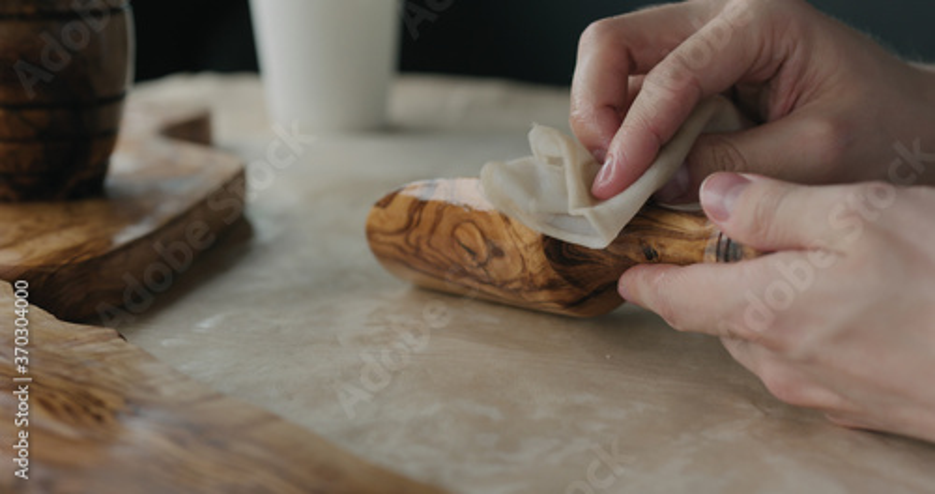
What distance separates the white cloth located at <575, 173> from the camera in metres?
0.47
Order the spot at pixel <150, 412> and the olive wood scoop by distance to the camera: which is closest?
spot at pixel <150, 412>
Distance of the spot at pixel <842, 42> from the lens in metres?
0.49
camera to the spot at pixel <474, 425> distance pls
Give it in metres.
0.42
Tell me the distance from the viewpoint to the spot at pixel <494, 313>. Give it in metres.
0.51
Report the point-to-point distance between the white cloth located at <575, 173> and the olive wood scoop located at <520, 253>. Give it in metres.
0.04
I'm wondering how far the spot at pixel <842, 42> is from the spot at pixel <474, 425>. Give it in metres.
0.20
